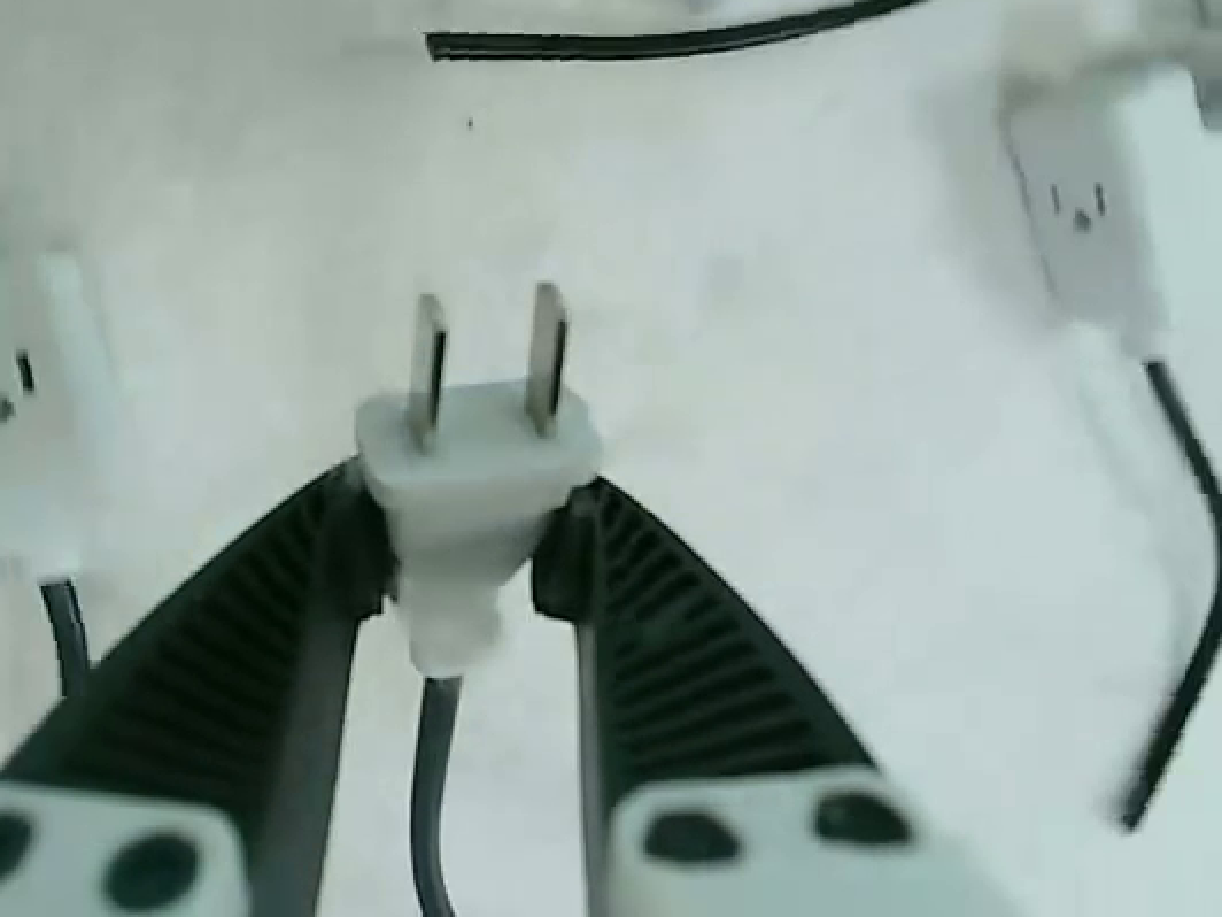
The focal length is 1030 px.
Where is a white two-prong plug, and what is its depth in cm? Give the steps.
Location: (469, 467)
Edges: (378, 502), (598, 445)
Apparent size = sqrt((598 - 378)^2 + (502 - 445)^2) = 227 px
Physical size ≈ 2.7 cm
Distance from the camera = focal length * physical size / apparent size = 1030 * 2.7 / 227 = 12.3 cm
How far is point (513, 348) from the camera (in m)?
0.204
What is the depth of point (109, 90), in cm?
18.3
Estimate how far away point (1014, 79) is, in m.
0.223
